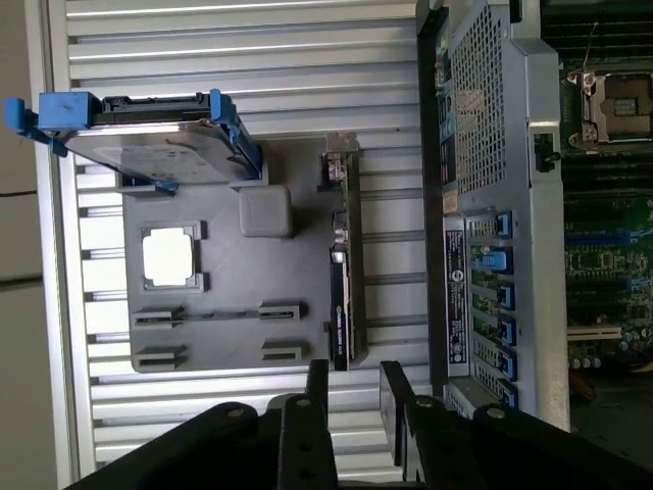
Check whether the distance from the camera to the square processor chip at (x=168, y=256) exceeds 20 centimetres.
yes

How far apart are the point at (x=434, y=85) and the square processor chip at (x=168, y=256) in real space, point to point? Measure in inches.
10.8 inches

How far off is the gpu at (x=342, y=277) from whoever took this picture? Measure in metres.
0.296 metres

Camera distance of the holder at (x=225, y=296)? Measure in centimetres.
36.8 centimetres

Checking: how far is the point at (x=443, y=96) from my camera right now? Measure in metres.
0.336 metres

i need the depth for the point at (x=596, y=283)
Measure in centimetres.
35.5 centimetres

